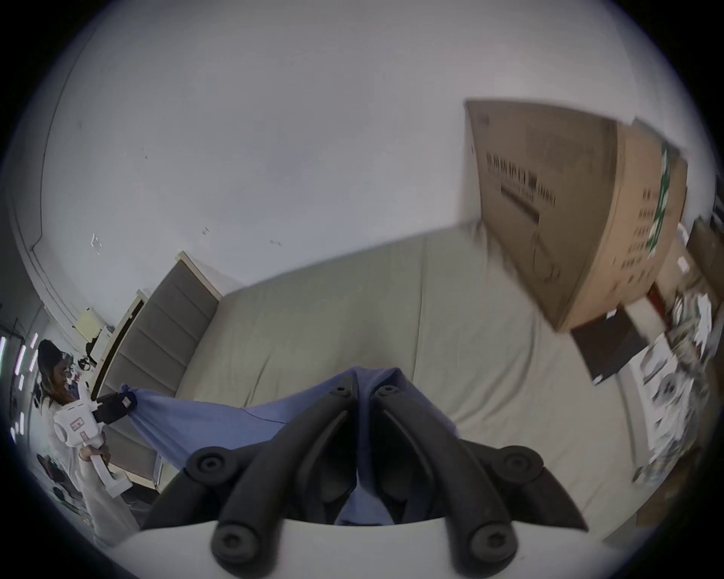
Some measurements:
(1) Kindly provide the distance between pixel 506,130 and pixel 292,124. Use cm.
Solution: 67.7
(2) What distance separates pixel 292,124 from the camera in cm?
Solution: 58.0
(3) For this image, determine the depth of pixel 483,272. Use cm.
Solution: 61.6
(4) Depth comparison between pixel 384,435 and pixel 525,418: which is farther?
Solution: pixel 525,418
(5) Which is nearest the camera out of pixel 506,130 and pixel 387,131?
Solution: pixel 506,130
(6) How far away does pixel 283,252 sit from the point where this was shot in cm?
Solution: 97.4
